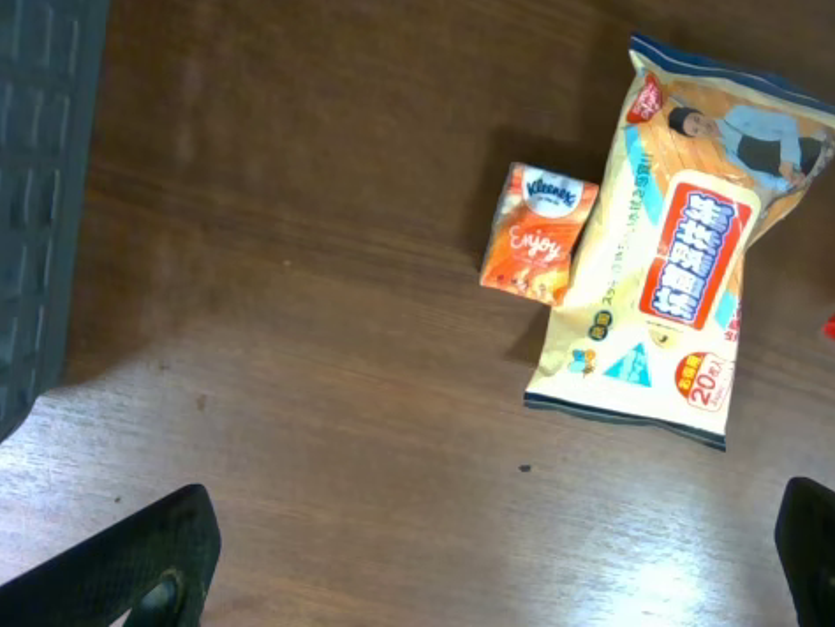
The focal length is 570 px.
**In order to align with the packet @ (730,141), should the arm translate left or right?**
Right, as far as I can tell.

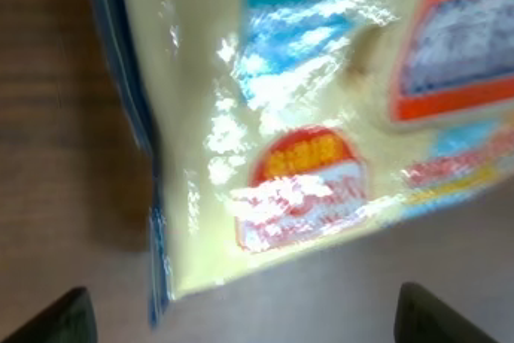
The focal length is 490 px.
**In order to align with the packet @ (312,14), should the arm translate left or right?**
Right, as far as I can tell.

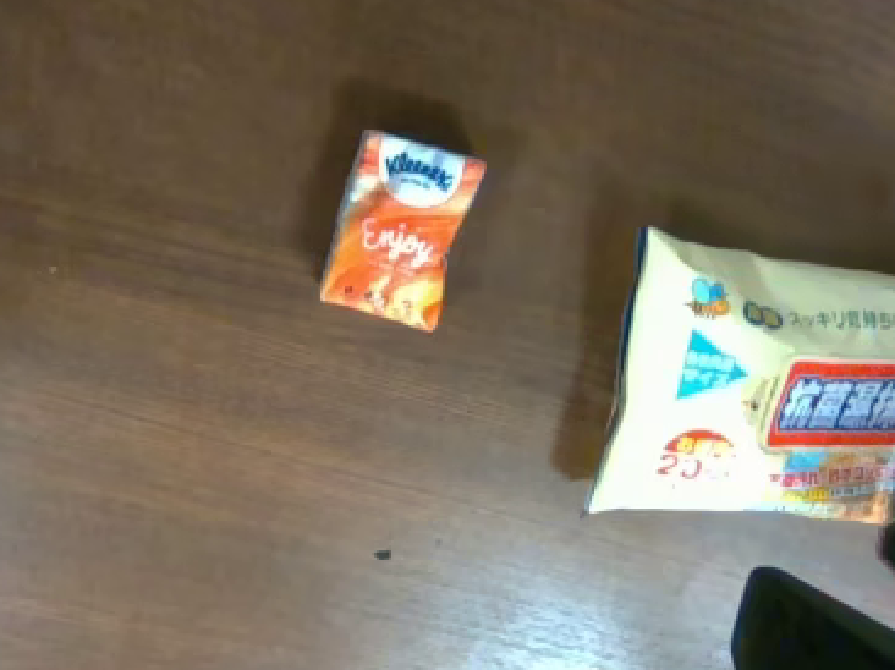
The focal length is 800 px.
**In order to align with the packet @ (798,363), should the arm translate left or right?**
Right, as far as I can tell.

